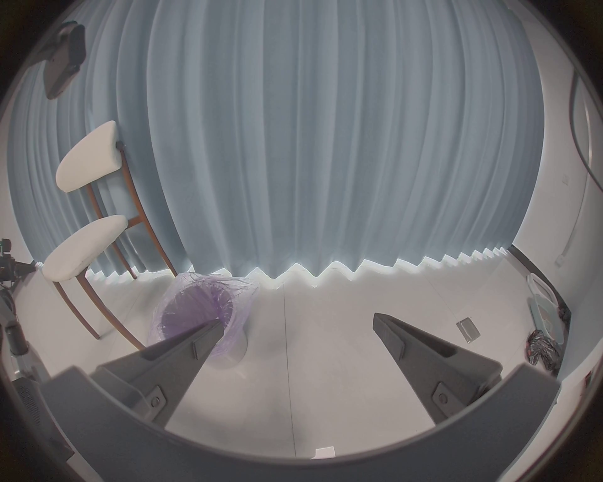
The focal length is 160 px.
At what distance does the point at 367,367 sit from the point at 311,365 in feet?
0.61

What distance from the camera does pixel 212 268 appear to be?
0.77 meters

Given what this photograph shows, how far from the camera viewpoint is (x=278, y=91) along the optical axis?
1.209ft

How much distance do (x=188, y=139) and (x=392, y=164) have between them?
0.72 metres

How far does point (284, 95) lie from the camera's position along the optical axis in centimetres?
38.4

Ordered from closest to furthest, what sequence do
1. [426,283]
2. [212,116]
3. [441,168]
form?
[212,116] < [441,168] < [426,283]

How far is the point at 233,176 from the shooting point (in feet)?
1.74

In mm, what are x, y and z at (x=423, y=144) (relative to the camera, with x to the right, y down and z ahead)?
(443, -347, 448)

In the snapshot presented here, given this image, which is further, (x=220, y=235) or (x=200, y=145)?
(x=220, y=235)

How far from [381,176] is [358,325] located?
55.9 centimetres

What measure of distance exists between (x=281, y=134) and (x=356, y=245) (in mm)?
521

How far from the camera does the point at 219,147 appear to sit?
0.44m

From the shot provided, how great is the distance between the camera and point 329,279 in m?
0.79

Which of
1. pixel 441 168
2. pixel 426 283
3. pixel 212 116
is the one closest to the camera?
pixel 212 116

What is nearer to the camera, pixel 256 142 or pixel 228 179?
pixel 256 142

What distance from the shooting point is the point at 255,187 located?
52.4cm

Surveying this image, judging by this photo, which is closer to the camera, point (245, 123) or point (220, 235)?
point (245, 123)

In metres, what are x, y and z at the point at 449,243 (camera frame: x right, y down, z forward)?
(0.841, 0.011, 0.723)

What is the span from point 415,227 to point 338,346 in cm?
60.6

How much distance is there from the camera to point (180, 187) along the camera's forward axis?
0.51 m

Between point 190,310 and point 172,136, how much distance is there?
0.57 meters

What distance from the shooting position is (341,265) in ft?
2.85

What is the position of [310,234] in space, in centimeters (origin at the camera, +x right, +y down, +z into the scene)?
(4.0, -2.7, 66.5)
